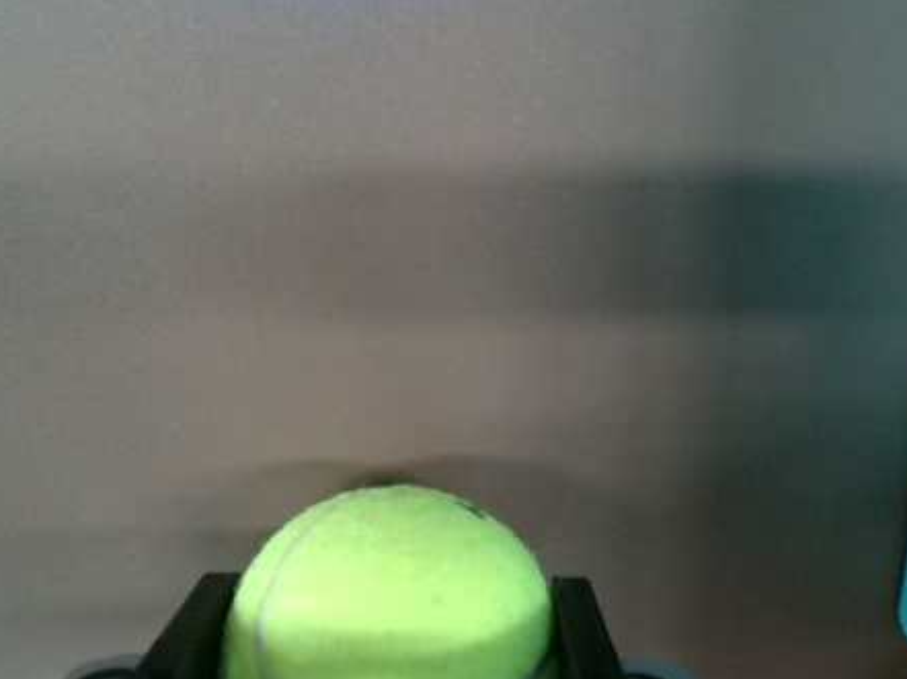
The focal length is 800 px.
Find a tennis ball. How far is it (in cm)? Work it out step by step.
Pixel: (390, 673)
Opposite edges: (224, 650), (548, 650)
Apparent span = 548 - 224 = 324 px
Real span ≈ 5.5 cm
Depth = focal length × real span / apparent span = 800 × 5.5 / 324 = 13.6 cm
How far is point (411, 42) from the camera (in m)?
0.143
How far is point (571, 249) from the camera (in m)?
0.157
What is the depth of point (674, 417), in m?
0.170
